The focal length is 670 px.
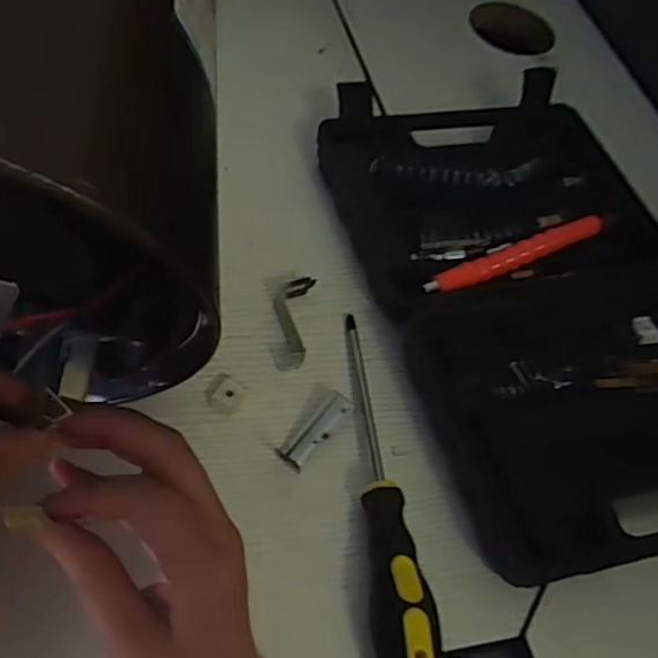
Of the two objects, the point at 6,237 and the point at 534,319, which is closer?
the point at 6,237

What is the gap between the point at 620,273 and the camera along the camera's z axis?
47.4 cm

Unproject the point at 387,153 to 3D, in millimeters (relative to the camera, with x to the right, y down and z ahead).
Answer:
(37, -121, 504)

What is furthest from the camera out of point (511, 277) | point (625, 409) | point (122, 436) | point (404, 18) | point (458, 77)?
point (404, 18)

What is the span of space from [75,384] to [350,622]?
0.582 feet

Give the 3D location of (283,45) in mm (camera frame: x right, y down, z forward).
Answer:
(-43, -225, 574)

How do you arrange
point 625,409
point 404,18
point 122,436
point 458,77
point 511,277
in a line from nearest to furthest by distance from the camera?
point 122,436
point 625,409
point 511,277
point 458,77
point 404,18

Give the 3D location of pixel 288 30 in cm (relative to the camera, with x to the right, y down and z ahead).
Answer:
(-4.0, -24.6, 59.8)

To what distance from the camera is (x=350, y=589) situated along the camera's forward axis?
1.072 feet

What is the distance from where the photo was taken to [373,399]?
15.45 inches

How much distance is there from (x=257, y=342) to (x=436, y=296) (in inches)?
4.47

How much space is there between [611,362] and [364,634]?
23.9cm

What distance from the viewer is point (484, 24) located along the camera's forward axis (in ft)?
2.226

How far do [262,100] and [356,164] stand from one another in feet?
0.287

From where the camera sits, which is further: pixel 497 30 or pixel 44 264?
pixel 497 30

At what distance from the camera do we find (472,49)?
637 mm

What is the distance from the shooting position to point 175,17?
21.1cm

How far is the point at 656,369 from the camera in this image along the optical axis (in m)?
0.448

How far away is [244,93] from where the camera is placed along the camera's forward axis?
0.512 meters

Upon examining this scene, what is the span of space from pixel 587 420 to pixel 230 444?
0.643 feet

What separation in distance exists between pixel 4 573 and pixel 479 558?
24.0cm

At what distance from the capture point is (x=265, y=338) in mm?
411

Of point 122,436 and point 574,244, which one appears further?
point 574,244
